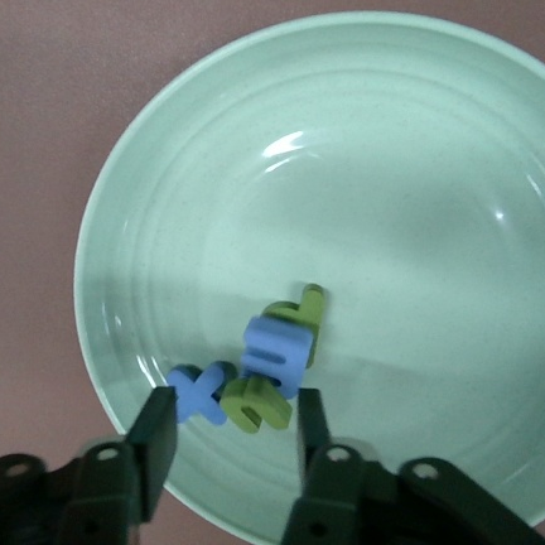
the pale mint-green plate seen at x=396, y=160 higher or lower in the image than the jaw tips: higher
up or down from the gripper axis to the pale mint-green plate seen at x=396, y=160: up
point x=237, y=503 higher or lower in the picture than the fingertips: lower
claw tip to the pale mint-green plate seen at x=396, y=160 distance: 11 cm
